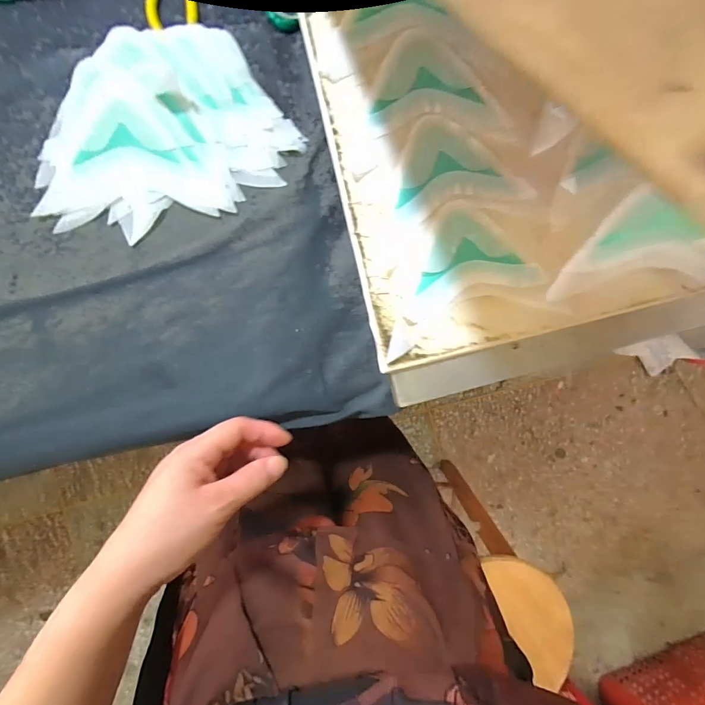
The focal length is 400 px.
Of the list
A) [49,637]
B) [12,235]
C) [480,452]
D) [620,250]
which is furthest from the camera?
[480,452]

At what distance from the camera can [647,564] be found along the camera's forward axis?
1.401m

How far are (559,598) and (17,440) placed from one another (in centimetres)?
82.6

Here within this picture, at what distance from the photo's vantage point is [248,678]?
293mm

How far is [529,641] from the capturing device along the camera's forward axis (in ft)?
2.159

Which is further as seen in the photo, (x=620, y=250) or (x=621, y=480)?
(x=621, y=480)

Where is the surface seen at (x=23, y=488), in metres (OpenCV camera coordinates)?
(-0.932, 0.385, 1.126)

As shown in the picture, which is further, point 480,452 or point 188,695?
point 480,452

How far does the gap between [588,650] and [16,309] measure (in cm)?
183.6

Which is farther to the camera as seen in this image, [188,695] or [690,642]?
[690,642]

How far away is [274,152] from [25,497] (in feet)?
4.149

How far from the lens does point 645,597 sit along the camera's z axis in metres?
1.403

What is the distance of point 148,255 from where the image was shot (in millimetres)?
443

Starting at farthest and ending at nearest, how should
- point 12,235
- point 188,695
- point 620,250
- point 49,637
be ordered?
point 12,235, point 620,250, point 188,695, point 49,637

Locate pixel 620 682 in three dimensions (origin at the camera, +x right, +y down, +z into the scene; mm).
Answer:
(896, 1100, 1327)

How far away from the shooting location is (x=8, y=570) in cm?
116.1

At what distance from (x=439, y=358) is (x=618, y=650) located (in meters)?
1.676

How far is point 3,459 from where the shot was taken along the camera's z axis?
1.479 ft

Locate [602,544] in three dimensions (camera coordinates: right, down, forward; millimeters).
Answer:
(867, 667, 1379)

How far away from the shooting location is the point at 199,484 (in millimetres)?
275

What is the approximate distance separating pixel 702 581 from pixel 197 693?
1.843m

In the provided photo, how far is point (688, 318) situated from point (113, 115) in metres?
0.638

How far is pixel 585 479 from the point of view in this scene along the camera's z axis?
4.510 feet
